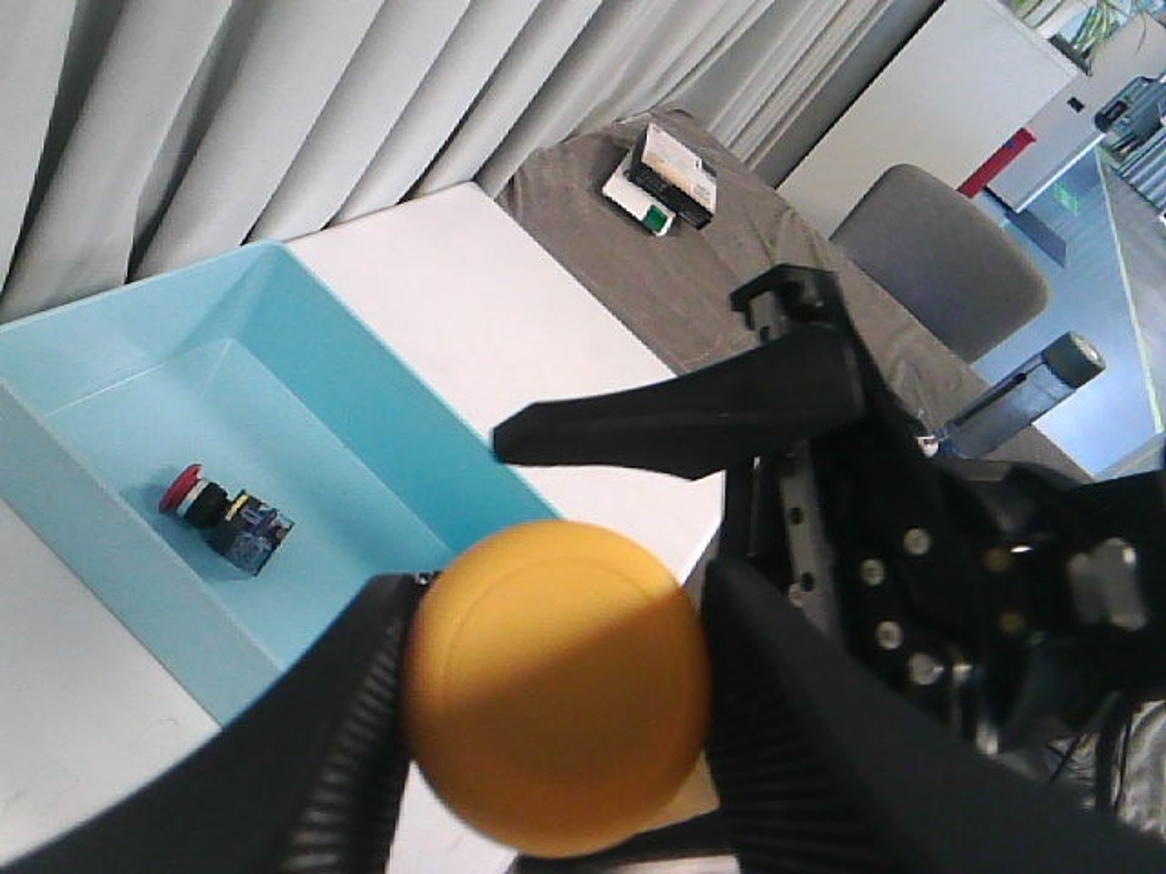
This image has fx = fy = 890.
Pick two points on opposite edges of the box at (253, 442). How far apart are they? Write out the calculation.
Physical span ~ 24.5 cm
Opposite edges: (97, 593), (368, 332)
Apparent span = sqrt((368 - 97)**2 + (593 - 332)**2) = 376 px
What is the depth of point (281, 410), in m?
0.69
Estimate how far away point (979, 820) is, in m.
0.07
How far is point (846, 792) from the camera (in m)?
0.07
